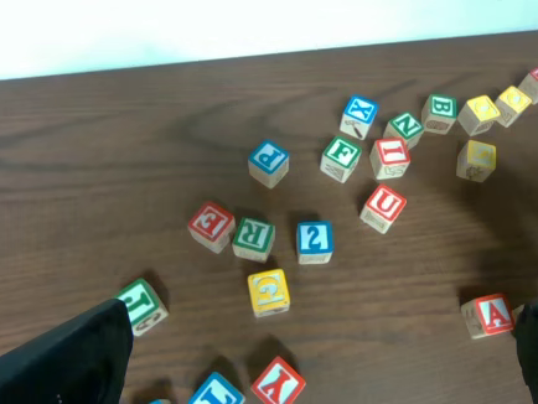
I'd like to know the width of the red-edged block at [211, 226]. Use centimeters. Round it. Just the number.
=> 4
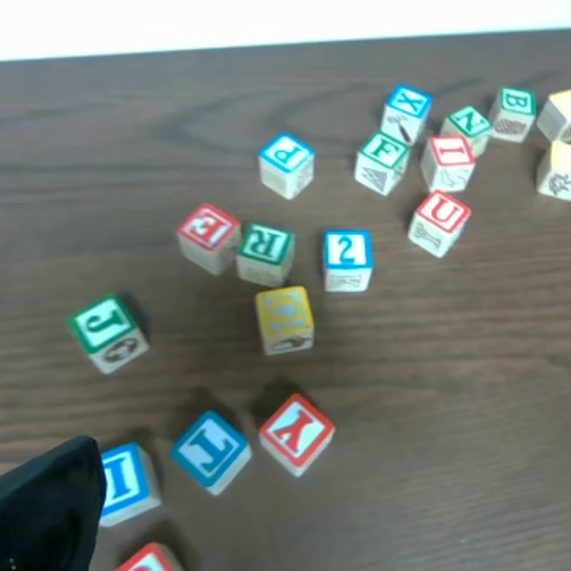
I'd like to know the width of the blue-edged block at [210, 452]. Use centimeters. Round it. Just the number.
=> 3
